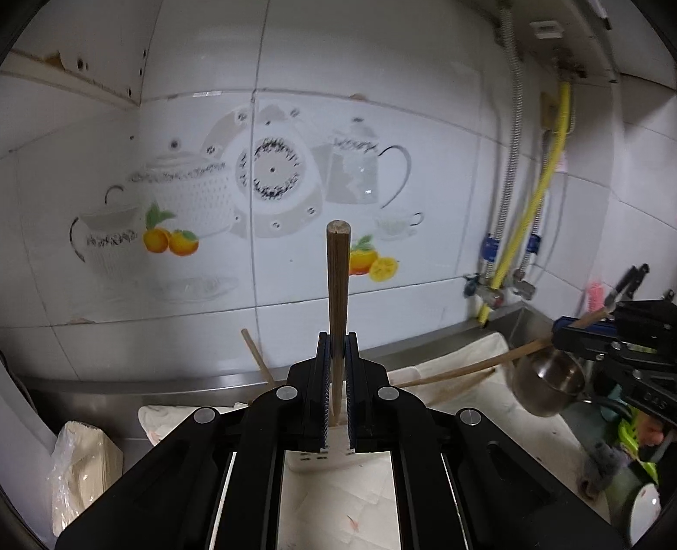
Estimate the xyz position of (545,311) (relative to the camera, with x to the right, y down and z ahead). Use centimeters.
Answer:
(53.4, 9.5, 53.2)

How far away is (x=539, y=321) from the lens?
0.533 meters

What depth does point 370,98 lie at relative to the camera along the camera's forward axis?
25.9cm

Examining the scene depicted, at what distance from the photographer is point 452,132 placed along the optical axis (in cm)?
31.5

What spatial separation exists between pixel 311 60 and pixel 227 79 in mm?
92

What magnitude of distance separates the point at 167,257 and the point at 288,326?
0.593 feet

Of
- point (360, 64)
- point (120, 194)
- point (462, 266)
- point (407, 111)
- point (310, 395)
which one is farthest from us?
point (462, 266)

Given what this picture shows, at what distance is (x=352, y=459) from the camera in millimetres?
314

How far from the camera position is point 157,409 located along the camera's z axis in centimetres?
26.8

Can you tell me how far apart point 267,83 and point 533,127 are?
51.0cm

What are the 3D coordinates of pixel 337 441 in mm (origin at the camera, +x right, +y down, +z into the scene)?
(-1, 201, 277)

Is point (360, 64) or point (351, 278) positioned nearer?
point (360, 64)

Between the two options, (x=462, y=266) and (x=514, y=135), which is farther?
(x=462, y=266)

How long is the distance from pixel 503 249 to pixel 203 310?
0.529 m

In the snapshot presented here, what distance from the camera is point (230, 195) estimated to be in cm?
25.2

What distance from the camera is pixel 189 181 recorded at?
228 mm

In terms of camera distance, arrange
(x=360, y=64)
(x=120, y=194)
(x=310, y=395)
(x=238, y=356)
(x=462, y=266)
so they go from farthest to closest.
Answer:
1. (x=462, y=266)
2. (x=238, y=356)
3. (x=360, y=64)
4. (x=120, y=194)
5. (x=310, y=395)

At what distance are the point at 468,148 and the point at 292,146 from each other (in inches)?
10.43

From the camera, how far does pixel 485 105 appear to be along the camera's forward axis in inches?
12.36

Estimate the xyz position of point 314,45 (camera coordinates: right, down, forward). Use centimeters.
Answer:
(-2.5, -24.9, 20.8)

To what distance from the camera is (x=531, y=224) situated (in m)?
0.430

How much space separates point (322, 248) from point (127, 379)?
35.2 centimetres
